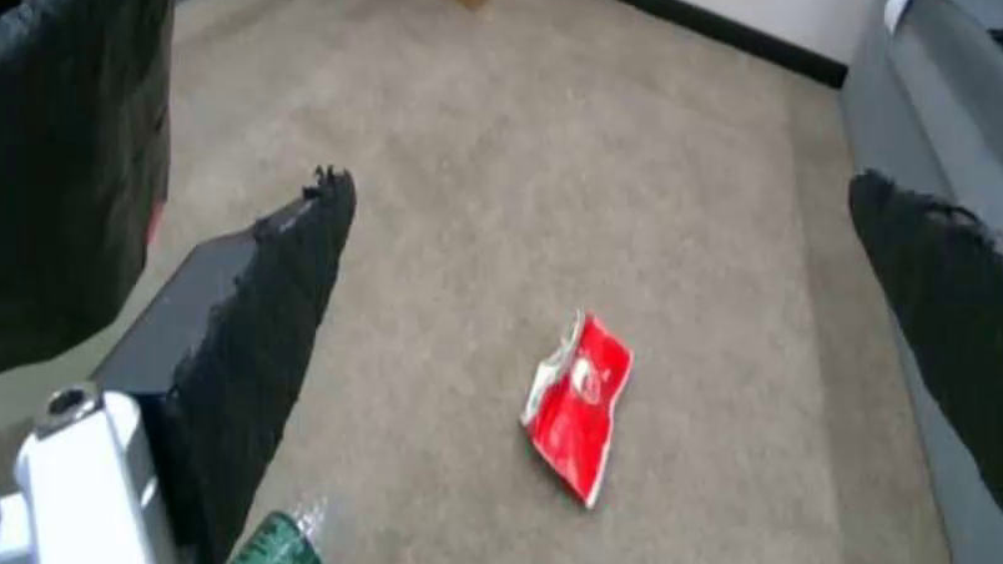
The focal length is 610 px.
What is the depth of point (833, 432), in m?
0.69
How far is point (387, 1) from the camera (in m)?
1.19
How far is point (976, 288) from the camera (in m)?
0.09
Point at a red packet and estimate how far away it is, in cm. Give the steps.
Position in the image: (575, 401)
Endpoints: (529, 395), (613, 417)
Span in the image = √((613 − 529)² + (417 − 395)²) = 87 px
Physical span ≈ 8.8 cm
Depth = focal length × physical span ÷ span in the image = 610 × 8.8 ÷ 87 = 61.7 cm
